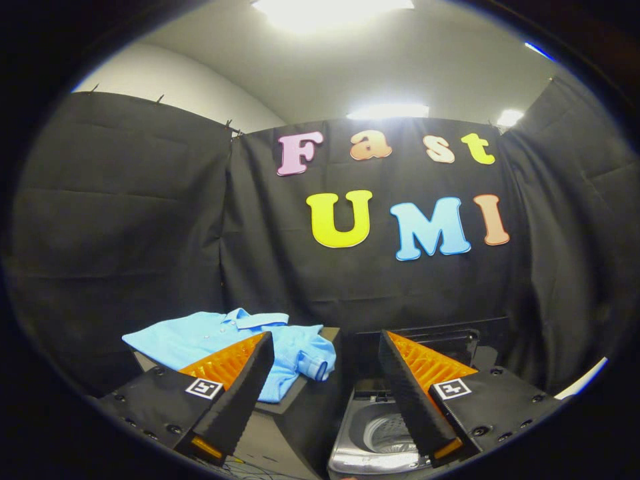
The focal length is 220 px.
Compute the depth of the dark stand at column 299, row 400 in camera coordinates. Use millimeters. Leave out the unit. 200
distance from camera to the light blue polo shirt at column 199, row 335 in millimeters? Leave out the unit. 351
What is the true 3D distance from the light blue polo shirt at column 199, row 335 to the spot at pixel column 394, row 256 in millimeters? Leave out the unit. 835
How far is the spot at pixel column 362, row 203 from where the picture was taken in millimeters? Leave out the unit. 1043
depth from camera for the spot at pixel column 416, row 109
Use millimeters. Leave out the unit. 2125
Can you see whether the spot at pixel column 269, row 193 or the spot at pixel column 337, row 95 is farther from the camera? spot at pixel column 337, row 95
